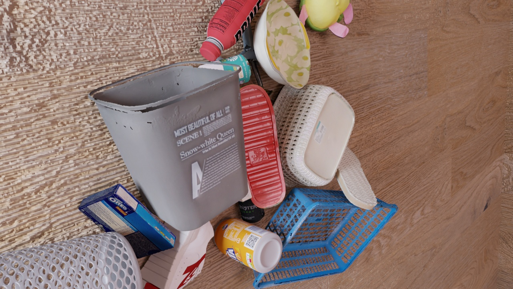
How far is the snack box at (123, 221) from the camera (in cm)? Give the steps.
Opposite edges: (96, 192), (164, 250)
True size parallel to the image plane ≈ 14.8 cm
Size in the image = √((164 − 96)² + (250 − 192)²) = 89 px
Focal length ≈ 370 px
Depth = focal length × true size / size in the image = 370 × 14.8 / 89 = 61.5 cm
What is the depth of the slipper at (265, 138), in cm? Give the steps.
Opposite edges: (251, 84), (270, 207)
True size parallel to the image plane ≈ 25.2 cm
Size in the image = √((270 − 251)² + (207 − 84)²) = 124 px
Depth = focal length × true size / size in the image = 370 × 25.2 / 124 = 75.2 cm
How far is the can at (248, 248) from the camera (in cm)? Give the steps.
Opposite edges: (216, 227), (279, 259)
True size parallel to the image plane ≈ 14.6 cm
Size in the image = √((279 − 216)² + (259 − 227)²) = 71 px
Depth = focal length × true size / size in the image = 370 × 14.6 / 71 = 76.1 cm
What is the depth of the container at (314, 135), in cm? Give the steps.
Opposite edges: (314, 84), (314, 186)
True size parallel to the image plane ≈ 23.4 cm
Size in the image = 186 − 84 = 102 px
Depth = focal length × true size / size in the image = 370 × 23.4 / 102 = 84.9 cm
